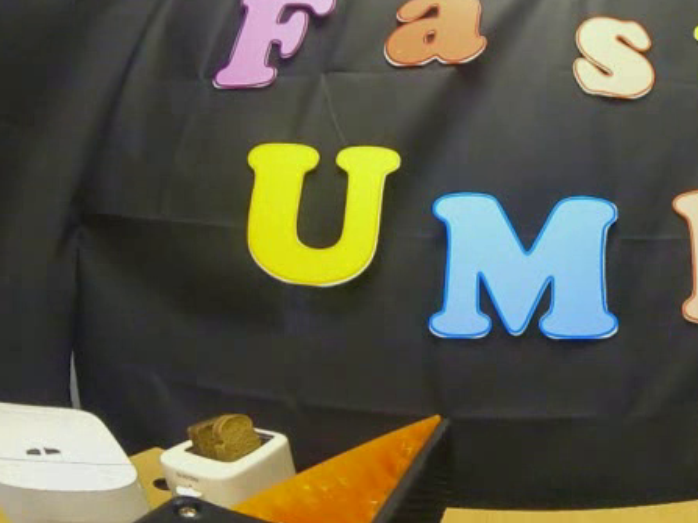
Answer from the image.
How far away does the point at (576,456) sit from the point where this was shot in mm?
Maybe 794 millimetres.
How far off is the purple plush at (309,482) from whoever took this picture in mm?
I can't answer that: there isn't a purple plush in the photo.
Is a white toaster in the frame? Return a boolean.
True
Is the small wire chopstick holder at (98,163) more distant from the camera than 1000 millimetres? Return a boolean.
I can't see the small wire chopstick holder here.
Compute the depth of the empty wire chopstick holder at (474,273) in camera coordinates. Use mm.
I don't see an empty wire chopstick holder.
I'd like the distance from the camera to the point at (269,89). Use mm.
1090 millimetres or so.
